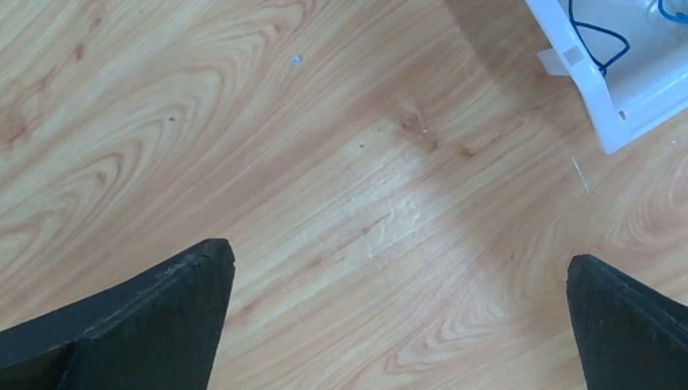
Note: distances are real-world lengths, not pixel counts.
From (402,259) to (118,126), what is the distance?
0.193 meters

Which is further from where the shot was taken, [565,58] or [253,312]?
[253,312]

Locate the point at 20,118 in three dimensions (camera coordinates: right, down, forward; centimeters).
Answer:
(-20.2, -4.8, 38.6)

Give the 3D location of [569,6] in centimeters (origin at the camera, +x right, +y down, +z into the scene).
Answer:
(11.8, -9.9, 29.4)

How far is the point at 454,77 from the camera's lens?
1.073ft

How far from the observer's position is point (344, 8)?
1.088ft

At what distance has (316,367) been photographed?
381mm

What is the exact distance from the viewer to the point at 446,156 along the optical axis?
1.105 feet

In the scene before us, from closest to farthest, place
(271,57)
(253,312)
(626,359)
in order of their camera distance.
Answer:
1. (626,359)
2. (271,57)
3. (253,312)

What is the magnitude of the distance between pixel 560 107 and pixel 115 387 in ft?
0.932

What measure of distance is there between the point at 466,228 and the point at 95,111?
23.9 centimetres

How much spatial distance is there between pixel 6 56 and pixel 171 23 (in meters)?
0.111

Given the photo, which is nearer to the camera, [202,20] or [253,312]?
[202,20]

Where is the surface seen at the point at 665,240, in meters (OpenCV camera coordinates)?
(0.186, 0.026, 0.321)

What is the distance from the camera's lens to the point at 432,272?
0.353 meters

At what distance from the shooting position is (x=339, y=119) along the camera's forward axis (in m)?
0.345

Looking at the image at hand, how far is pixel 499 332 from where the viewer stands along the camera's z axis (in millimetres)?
352

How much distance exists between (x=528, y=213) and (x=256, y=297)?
0.177m

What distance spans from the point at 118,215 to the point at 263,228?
0.313 feet

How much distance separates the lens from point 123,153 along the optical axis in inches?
14.85

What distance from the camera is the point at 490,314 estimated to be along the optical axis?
35.1cm

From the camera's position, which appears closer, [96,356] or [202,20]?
[96,356]

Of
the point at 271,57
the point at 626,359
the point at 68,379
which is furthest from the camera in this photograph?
the point at 271,57
